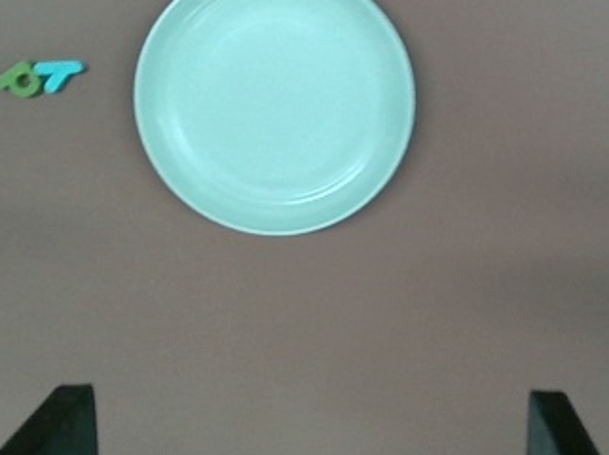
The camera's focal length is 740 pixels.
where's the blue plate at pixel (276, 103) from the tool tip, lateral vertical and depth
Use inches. left 2.1 inches, up 1.7 inches, forward 15.3 inches
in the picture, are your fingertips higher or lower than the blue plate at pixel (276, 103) lower
